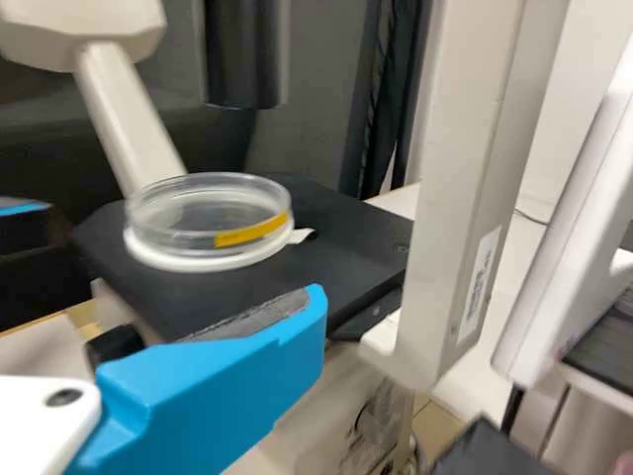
Of the two, the point at (286, 32) and the point at (615, 103), the one nearest the camera is the point at (615, 103).
In camera coordinates, the point at (405, 372) has a depth of one hundred ninety-eight millimetres.
The camera sees the point at (267, 104) at a depth of two hundred thirty-nine millimetres.
From the look of it, the point at (289, 130) is nine hundred thirteen millimetres from the camera.
The camera is separated from the point at (335, 382) by two hundred fifty-two millimetres.
Relative to the camera, the point at (219, 276) sits at a depth of two hundred thirty-six millimetres.
The distance of the point at (335, 382) from the point at (615, 103) is about one hundred eighty-seven millimetres.
